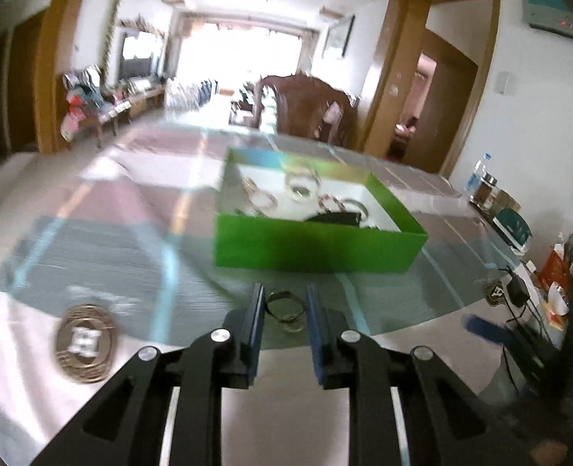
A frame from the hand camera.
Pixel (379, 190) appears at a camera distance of 410 mm.
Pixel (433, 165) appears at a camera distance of 2741 mm.
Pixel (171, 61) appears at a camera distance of 4061 mm.
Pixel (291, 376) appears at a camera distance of 182 mm.
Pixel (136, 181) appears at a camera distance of 354 mm.
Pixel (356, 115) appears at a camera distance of 2325 mm.
